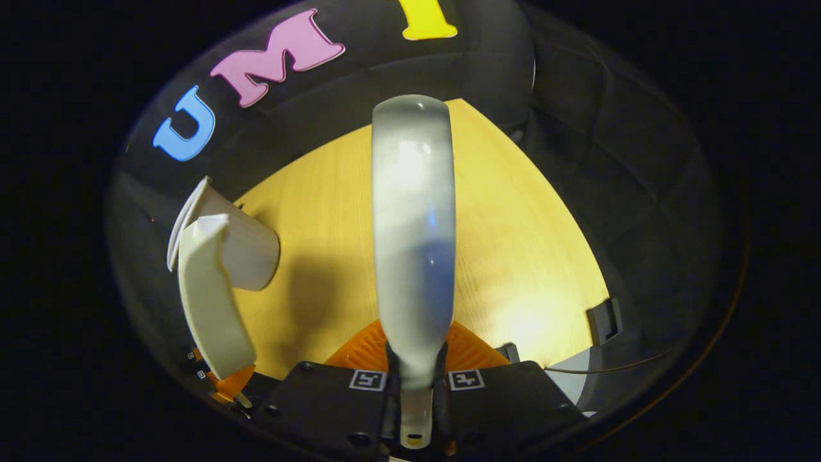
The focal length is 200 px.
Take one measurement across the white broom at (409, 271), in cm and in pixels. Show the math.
True span: about 3.7 cm
Opposite edges: (375, 272), (453, 270)
Apparent span = sqrt((453 - 375)^2 + (272 - 270)^2) = 78 px
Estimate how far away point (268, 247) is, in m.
0.37
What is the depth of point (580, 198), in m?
0.61
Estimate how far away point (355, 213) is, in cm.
39.5
